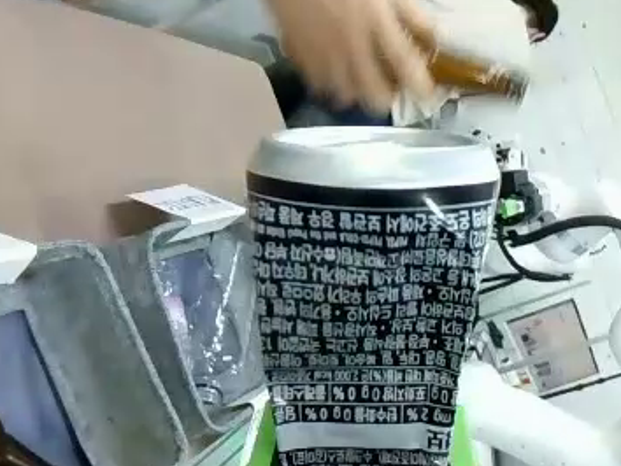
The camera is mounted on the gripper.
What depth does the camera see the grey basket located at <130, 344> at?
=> Depth: 54.1 centimeters.
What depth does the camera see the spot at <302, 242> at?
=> Depth: 11.2 centimeters.
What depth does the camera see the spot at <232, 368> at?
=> Depth: 82.3 centimeters.
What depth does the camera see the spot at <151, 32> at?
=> Depth: 95.9 centimeters.
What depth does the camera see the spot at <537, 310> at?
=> Depth: 289.4 centimeters.
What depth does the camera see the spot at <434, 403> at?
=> Depth: 11.9 centimeters.
